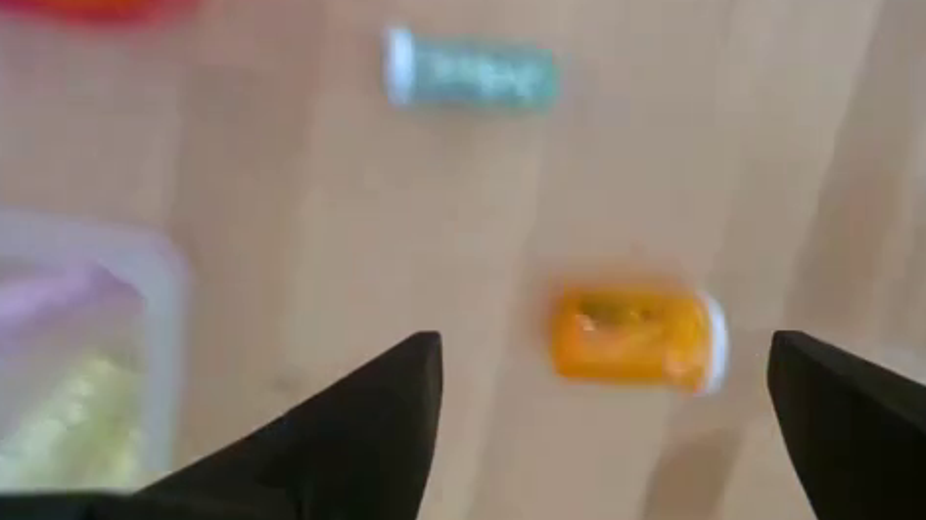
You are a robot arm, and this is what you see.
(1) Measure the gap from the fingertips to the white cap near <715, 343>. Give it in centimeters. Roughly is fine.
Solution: 19
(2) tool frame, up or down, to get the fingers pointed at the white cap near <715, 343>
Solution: down
